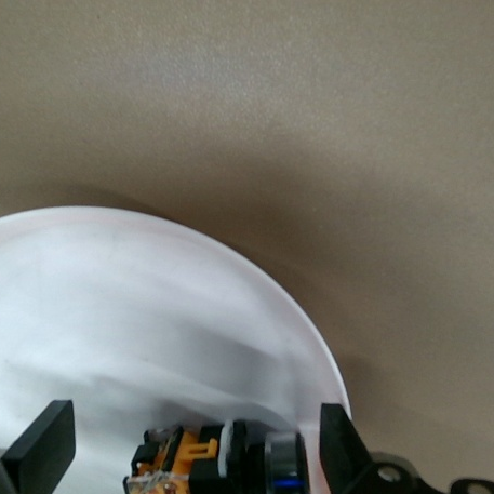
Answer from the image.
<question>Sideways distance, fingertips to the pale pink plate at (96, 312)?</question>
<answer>39 mm to the left</answer>
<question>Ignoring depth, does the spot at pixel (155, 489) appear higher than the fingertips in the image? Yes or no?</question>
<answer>no</answer>
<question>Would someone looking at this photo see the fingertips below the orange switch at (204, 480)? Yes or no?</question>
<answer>no</answer>
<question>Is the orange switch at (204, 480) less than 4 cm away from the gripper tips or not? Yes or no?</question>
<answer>yes</answer>
